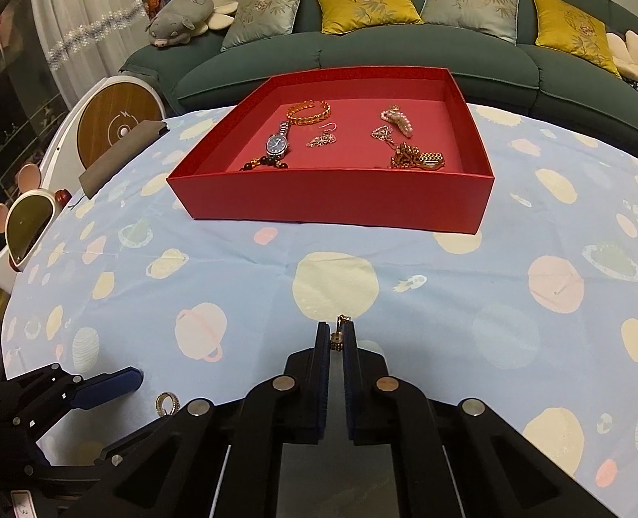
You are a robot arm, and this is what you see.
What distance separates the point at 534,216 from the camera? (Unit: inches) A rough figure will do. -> 6 in
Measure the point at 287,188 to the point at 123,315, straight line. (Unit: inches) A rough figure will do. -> 7 in
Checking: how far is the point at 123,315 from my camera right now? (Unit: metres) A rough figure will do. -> 0.19 m
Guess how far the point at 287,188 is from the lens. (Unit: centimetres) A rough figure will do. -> 18 cm
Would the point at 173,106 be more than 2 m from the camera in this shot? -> no
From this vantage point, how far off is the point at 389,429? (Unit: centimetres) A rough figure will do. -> 6 cm
